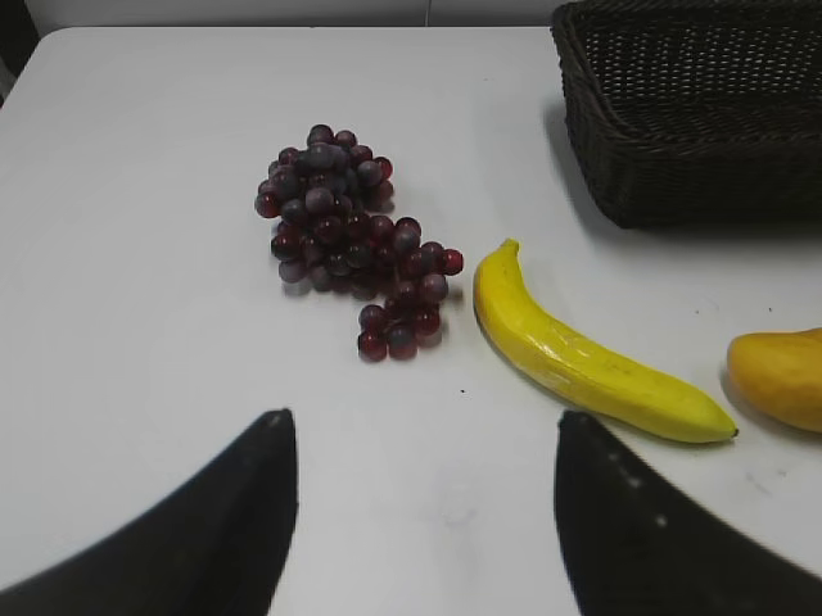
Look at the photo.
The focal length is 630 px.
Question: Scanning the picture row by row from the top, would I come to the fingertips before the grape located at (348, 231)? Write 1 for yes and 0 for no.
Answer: 0

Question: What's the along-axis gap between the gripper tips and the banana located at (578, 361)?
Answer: 230 mm

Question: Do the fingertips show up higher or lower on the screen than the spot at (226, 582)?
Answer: higher

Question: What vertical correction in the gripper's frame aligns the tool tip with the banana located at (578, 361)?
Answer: down 95 mm

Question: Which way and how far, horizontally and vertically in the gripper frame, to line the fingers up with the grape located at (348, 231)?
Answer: left 46 mm, down 34 mm

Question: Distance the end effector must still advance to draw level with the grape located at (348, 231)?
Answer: 292 mm

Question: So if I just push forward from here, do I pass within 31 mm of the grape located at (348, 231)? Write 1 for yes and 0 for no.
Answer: 0

